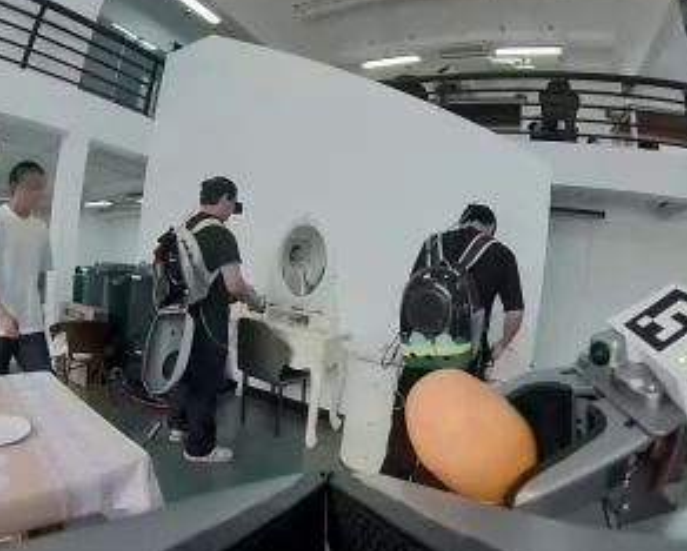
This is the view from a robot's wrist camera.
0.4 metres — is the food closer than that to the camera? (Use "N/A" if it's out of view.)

yes

